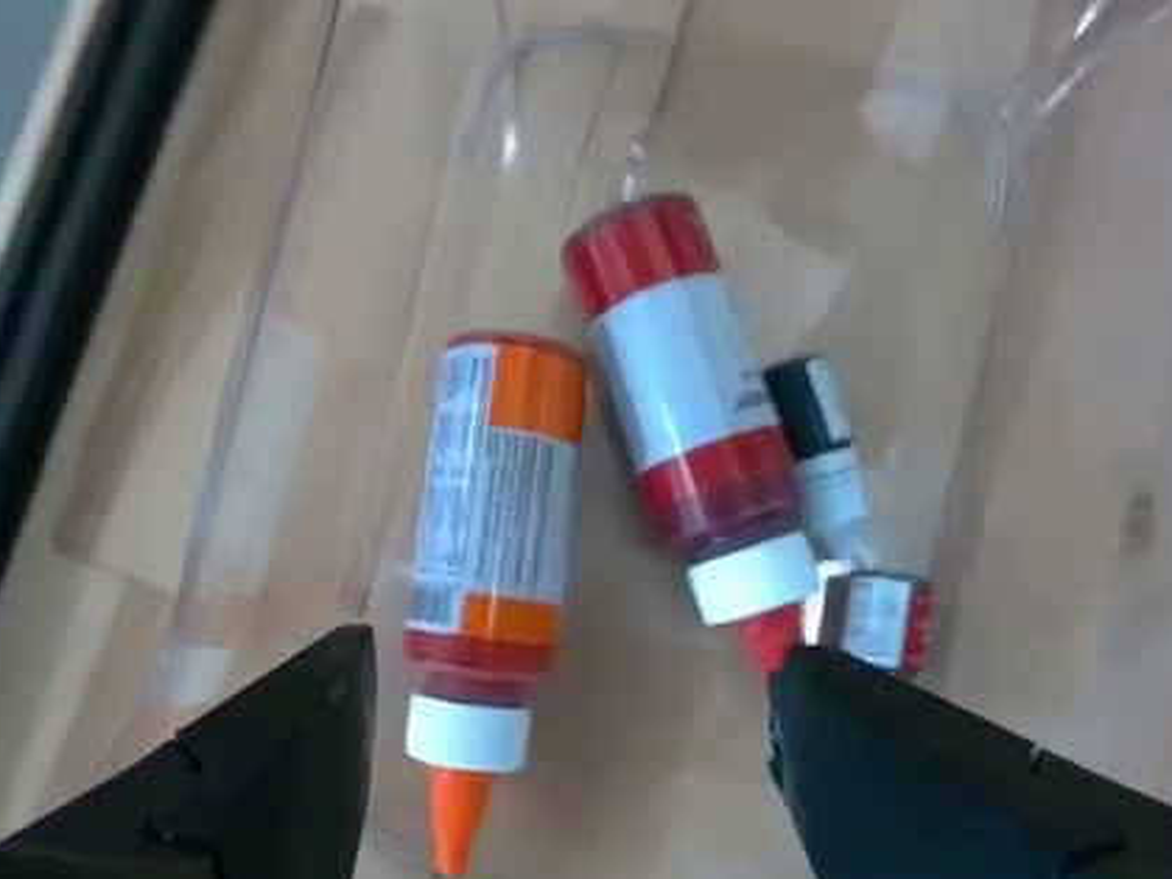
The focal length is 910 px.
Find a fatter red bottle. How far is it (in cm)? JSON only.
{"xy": [675, 393], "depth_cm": 21.8}
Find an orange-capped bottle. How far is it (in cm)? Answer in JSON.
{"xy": [488, 575], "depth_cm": 20.4}
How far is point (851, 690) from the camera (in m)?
0.089
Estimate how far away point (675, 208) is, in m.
0.222
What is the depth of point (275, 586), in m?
0.250
